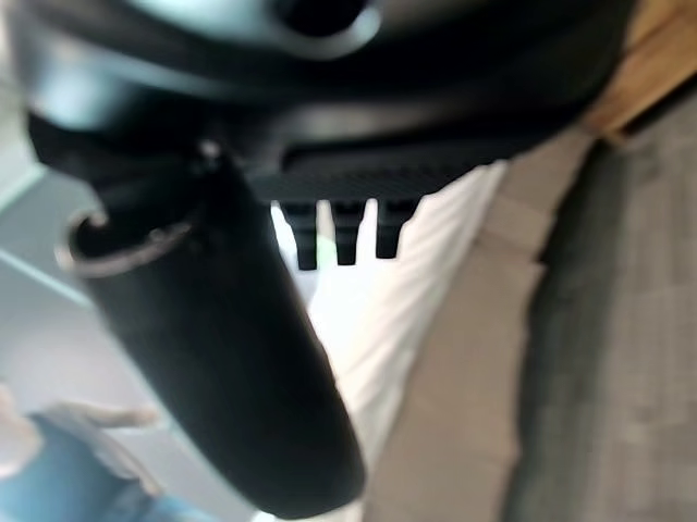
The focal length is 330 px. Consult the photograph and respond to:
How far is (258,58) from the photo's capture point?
0.049m

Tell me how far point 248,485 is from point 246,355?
0.042 metres

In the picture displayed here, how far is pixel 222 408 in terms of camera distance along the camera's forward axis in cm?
7.3

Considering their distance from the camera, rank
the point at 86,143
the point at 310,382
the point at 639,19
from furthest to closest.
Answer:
the point at 639,19
the point at 310,382
the point at 86,143

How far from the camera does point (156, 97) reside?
0.052 meters

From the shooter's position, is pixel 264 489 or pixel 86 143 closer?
pixel 86 143

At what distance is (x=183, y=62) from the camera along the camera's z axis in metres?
0.048

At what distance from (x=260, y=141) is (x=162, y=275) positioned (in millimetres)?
30

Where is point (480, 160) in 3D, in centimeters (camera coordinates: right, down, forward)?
(2.8, -2.4, 6.9)

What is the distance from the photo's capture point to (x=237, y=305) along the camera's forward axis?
6.6cm

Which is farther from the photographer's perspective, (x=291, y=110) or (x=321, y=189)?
(x=321, y=189)

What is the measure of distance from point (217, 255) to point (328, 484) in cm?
7.4

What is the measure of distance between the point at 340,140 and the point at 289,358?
0.048 m

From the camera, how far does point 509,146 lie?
6.6 cm

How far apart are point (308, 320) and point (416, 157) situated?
0.045 m

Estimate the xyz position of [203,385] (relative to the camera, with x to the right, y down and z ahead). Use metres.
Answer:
(-0.030, 0.024, 0.069)

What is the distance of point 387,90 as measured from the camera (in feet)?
0.181

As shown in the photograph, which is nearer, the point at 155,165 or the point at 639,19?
the point at 155,165

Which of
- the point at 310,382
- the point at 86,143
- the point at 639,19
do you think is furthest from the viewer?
the point at 639,19

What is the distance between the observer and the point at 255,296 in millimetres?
68

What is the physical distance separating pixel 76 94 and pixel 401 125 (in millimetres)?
53

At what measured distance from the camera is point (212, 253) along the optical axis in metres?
0.062

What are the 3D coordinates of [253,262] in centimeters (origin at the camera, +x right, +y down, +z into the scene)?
(-1.9, -0.2, 6.7)
